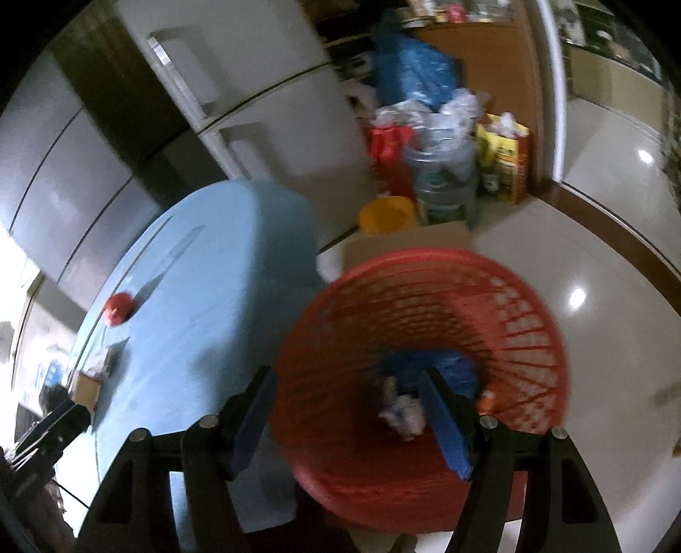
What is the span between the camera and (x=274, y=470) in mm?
218

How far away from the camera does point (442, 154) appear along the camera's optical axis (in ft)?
2.30

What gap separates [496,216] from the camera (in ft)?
3.01

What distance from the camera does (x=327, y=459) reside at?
0.650ft

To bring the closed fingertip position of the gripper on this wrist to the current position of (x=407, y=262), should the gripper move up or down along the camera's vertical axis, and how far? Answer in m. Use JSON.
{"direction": "up", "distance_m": 0.072}

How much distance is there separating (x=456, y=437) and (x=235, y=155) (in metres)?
0.91

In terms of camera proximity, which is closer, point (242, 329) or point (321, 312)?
point (242, 329)

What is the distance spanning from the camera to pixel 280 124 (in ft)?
2.34

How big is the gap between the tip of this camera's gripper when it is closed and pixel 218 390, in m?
0.12

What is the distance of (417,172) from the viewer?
793 millimetres

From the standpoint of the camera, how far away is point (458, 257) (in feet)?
0.75

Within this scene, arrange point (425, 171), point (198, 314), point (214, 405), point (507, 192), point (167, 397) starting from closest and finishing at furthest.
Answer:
point (214, 405) → point (167, 397) → point (198, 314) → point (425, 171) → point (507, 192)

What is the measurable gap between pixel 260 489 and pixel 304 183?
0.94 meters

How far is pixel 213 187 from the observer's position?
50.1 cm

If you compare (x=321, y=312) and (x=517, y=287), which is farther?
(x=321, y=312)

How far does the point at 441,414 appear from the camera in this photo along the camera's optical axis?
8.7cm

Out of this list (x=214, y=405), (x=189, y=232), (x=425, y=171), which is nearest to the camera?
(x=214, y=405)

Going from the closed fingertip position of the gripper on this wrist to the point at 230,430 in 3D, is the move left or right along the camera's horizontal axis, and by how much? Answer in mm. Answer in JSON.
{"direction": "left", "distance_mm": 37}

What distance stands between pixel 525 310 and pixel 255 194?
14.88 inches

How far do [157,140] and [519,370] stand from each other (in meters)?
1.66

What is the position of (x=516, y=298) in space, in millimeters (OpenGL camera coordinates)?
(149, 0, -192)

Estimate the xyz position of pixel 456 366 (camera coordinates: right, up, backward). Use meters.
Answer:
(0.112, -0.067, -0.239)

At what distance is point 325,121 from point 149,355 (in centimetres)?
89.7

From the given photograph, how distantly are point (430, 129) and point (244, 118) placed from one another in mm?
685

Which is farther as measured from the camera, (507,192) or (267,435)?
(507,192)

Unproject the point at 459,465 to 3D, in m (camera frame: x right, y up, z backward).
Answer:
(0.037, -0.054, -0.066)

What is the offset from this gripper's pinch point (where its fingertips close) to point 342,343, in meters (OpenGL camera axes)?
(-0.003, -0.012, -0.154)
